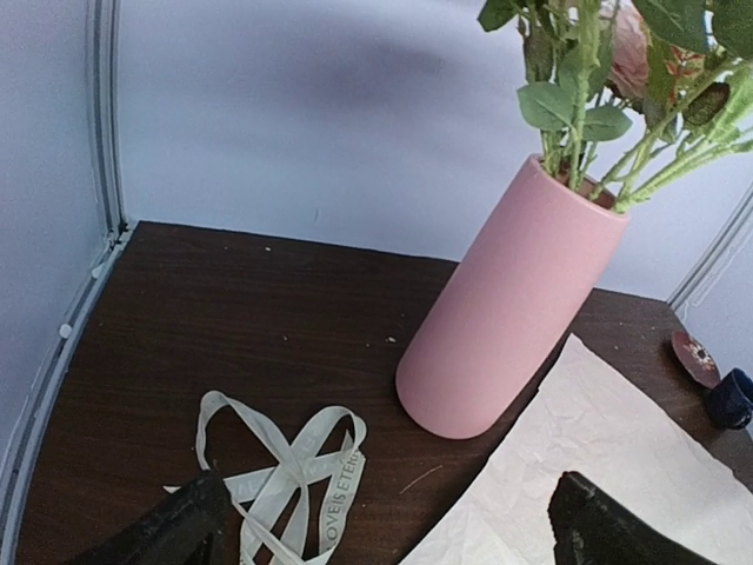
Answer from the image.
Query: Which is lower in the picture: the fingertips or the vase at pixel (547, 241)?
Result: the fingertips
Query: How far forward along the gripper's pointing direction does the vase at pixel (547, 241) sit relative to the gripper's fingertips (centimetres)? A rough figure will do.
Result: about 18 cm
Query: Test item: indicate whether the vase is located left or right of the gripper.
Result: right
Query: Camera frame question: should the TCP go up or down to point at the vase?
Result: up
